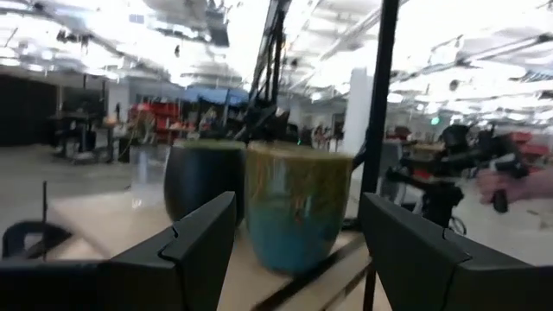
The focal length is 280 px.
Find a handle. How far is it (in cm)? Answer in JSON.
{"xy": [499, 201], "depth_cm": 60.7}
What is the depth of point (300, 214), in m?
0.229
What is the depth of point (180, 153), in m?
0.296
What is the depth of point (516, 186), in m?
0.598
